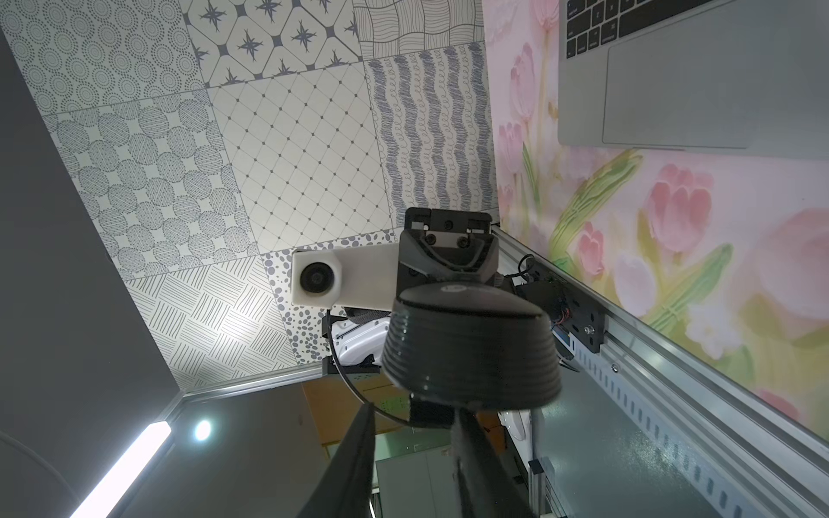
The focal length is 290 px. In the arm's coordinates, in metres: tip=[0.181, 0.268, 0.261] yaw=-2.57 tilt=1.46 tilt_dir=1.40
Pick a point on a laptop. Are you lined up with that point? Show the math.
Laptop: pixel (706, 76)
Where the gripper would land if lowered vertically: right of the picture
Gap right in the picture ≈ -0.160 m
Gap up in the picture ≈ -0.064 m
Picture right, in the arm's axes = (cos(yaw), sin(yaw)) = (cos(-2.57), sin(-2.57)) = (-0.841, -0.541)
Picture up, in the arm's axes = (-sin(yaw), cos(yaw)) = (0.541, -0.841)
Move = gap right · picture right + gap up · picture up = -0.160 · (-0.841, -0.541) + (-0.064) · (0.541, -0.841) = (0.100, 0.140) m
Goal = tip + move = (0.181, 0.268) + (0.100, 0.140) = (0.281, 0.408) m
Distance to move = √(0.100² + 0.140²) = 0.172 m
Lined up (within 0.02 m)? 0.172 ≥ 0.02, so no
